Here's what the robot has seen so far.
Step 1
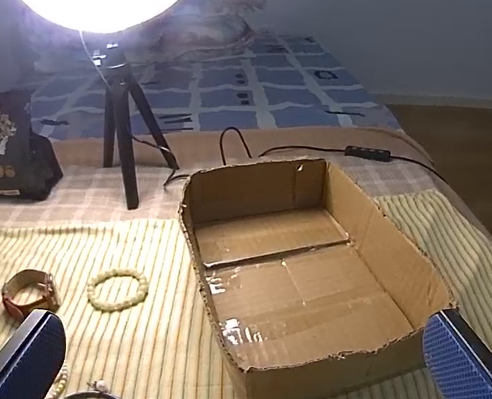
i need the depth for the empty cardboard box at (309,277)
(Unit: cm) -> About 39.2 centimetres.
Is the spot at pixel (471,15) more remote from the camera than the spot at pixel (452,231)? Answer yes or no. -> Yes.
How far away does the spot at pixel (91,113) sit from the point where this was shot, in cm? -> About 83.6 centimetres.
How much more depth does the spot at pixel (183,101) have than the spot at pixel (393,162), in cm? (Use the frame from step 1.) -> About 30.2 centimetres.
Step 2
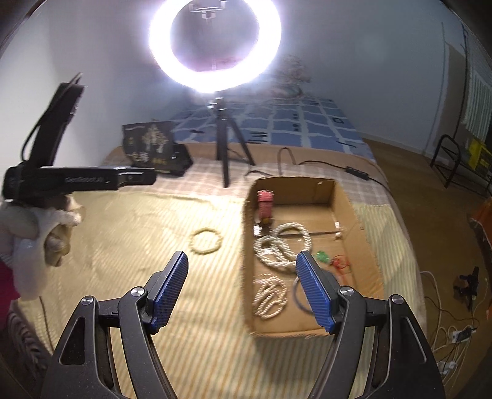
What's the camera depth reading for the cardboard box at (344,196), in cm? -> About 29.4 centimetres.
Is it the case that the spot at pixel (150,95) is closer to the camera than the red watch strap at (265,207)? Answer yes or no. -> No.
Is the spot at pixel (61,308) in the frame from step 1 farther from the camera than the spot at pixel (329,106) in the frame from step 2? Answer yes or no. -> No.
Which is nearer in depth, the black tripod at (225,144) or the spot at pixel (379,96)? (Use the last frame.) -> The black tripod at (225,144).
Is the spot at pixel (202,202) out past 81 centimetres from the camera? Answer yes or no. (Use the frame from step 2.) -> No.
